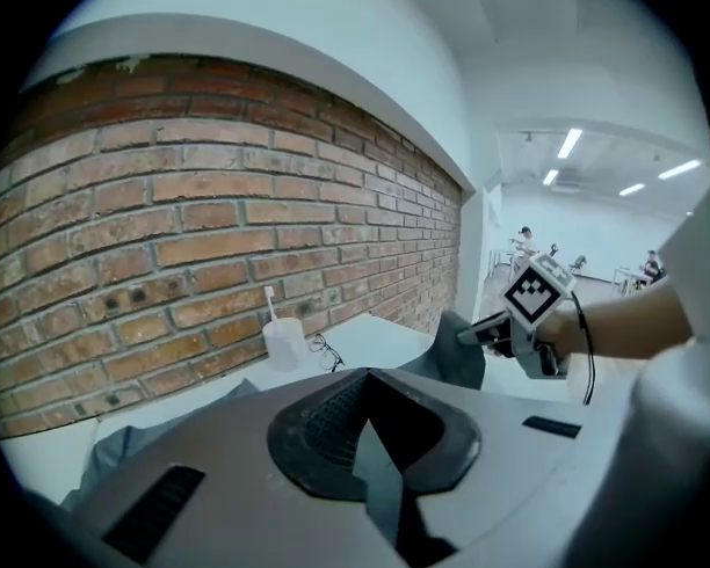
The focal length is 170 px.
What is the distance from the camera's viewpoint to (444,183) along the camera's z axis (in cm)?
98.6

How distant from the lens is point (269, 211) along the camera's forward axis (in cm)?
34.5

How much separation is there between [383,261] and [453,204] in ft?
3.150

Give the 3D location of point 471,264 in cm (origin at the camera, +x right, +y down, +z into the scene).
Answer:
(105.2, -17.6, 138.5)

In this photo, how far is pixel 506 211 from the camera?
3.229 metres

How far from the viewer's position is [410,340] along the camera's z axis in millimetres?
435

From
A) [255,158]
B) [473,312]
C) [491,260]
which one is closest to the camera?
[255,158]

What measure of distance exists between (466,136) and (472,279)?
1208 millimetres

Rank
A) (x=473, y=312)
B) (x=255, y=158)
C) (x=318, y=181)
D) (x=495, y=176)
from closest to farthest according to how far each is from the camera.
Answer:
(x=255, y=158) < (x=318, y=181) < (x=495, y=176) < (x=473, y=312)

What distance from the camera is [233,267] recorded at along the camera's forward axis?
31.4cm

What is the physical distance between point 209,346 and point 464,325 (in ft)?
1.656

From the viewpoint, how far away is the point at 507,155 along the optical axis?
229.8 cm

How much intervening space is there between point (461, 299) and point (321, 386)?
5.870 ft

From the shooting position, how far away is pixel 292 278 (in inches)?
16.16

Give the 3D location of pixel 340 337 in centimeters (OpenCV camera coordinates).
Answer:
(-4.0, 14.7, 46.3)

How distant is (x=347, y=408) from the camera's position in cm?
8.3

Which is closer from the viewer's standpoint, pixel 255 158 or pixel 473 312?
pixel 255 158

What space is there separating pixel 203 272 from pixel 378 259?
1.693 ft

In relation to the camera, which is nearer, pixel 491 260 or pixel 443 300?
pixel 443 300

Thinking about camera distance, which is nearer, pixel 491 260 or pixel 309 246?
pixel 309 246

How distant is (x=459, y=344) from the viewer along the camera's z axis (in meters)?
0.266

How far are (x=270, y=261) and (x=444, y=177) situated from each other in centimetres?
119.9

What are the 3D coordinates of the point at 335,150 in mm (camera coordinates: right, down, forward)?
(-58, -378, 421)
